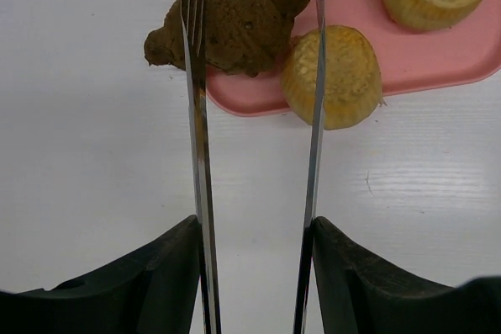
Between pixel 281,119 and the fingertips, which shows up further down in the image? The fingertips.
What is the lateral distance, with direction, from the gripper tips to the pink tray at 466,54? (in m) Right 0.144 meters.
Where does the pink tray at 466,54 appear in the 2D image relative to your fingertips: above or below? Above.
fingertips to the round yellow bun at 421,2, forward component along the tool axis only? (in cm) 12.0 centimeters.
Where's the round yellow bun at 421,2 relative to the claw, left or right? Right.
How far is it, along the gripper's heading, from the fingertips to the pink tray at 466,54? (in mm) 133 millimeters.
